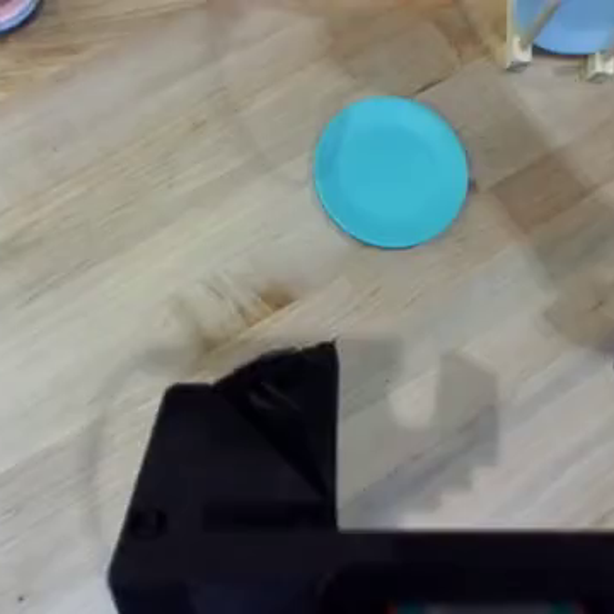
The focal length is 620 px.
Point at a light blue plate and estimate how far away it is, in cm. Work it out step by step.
Pixel: (389, 162)
Edges: (314, 173), (466, 173)
Span in the image = 466 - 314 = 152 px
Actual span ≈ 11.3 cm
Depth = focal length × actual span / span in the image = 620 × 11.3 / 152 = 46.1 cm
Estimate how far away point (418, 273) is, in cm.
45.7
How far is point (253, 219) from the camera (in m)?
0.45
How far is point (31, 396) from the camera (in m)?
0.41
